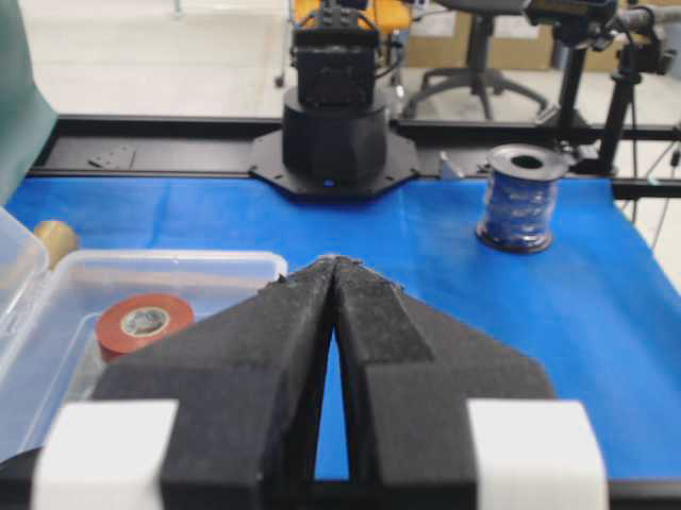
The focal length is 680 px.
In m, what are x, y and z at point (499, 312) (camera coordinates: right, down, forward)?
(0.036, 0.013, 0.141)

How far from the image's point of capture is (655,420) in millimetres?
87

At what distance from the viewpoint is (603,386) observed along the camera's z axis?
96 mm

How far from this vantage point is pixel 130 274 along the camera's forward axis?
1.715ft

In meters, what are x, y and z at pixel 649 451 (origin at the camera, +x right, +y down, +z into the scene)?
(0.042, 0.026, 0.088)

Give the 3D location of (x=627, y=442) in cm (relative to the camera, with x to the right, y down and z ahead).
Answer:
(4.0, 2.6, 9.0)

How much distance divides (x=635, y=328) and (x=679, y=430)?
23 millimetres

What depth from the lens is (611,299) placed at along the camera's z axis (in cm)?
58.5

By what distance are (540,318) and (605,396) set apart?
0.025m

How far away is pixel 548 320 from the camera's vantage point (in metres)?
0.115

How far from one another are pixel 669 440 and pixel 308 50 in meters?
0.630

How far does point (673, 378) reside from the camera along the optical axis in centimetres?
9.0

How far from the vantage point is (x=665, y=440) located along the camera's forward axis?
0.088m

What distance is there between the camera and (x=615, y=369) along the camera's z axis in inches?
3.63

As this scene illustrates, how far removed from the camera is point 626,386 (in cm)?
8.9
